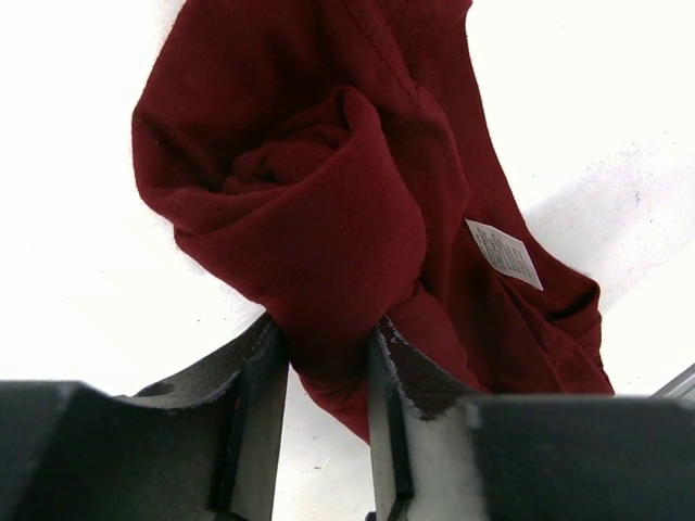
### At what distance from the camera does the spot at 464,292 appear?
A: 30.2 cm
B: 20.4 cm
C: 13.8 cm
D: 44.7 cm
B: 20.4 cm

### The spot at 323,77 closer than 20 cm to the lens?
A: No
B: Yes
B: Yes

### Tell me which of the spot at 396,139 and the spot at 686,165 sits nearer to the lens.
A: the spot at 396,139
B: the spot at 686,165
A: the spot at 396,139

### Camera distance of the spot at 452,217?
A: 17.2 cm
B: 32.7 cm
A: 17.2 cm

